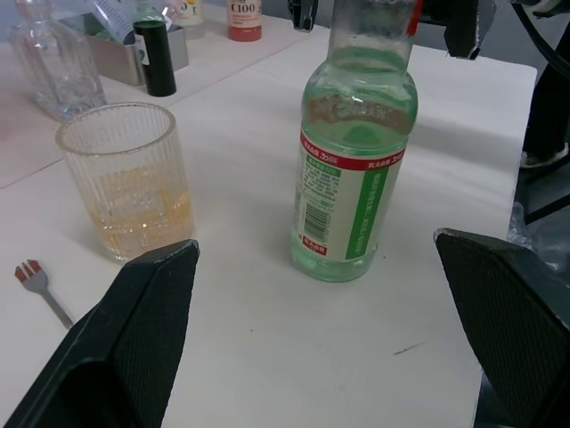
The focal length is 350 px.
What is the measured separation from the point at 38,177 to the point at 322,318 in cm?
28.8

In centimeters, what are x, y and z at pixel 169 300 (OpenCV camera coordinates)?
(-2.4, 1.9, 7.7)

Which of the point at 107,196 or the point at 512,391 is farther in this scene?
the point at 107,196

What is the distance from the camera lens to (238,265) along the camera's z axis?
0.827ft

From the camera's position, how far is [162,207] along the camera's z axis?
0.747 ft

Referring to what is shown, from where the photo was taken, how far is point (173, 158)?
22.2 centimetres

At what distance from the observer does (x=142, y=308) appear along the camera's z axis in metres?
0.064

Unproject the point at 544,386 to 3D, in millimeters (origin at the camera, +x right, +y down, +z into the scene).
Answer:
(46, 30, 61)

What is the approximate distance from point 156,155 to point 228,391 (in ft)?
0.451

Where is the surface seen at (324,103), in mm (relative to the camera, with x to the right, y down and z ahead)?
(21, -54, 174)

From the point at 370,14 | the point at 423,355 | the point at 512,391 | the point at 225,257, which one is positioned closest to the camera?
the point at 512,391

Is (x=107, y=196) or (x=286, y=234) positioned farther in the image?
(x=286, y=234)

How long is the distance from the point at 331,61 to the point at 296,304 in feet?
0.479

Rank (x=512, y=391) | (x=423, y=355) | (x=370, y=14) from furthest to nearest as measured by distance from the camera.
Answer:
(x=423, y=355), (x=370, y=14), (x=512, y=391)

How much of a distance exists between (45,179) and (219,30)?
0.494 metres

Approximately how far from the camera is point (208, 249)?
26.3cm

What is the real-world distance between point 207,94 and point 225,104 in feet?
0.134

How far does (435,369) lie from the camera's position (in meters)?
0.198

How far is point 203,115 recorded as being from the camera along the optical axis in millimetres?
421

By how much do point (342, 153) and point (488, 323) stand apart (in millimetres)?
120

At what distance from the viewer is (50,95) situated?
37.3 cm

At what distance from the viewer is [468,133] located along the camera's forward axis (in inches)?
16.16
